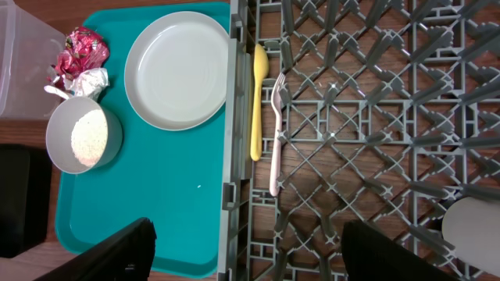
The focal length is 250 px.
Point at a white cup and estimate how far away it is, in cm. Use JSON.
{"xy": [79, 105], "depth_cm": 41.1}
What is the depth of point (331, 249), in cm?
32.4
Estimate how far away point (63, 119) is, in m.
0.41
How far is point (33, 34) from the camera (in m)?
0.40
